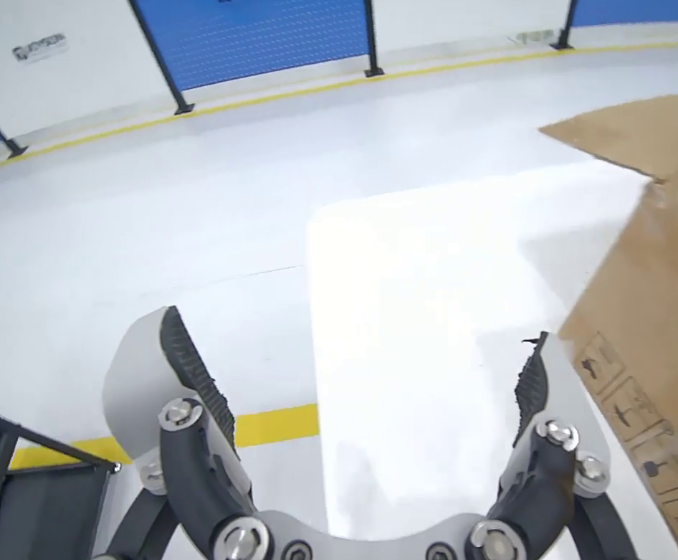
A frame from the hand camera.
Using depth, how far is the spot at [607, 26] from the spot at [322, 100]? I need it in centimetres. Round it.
215 centimetres
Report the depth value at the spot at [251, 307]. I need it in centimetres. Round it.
128 centimetres
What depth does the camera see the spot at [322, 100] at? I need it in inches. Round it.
92 inches
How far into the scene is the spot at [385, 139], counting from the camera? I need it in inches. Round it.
76 inches
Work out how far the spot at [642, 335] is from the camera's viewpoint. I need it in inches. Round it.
7 inches
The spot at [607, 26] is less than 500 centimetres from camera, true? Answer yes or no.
yes
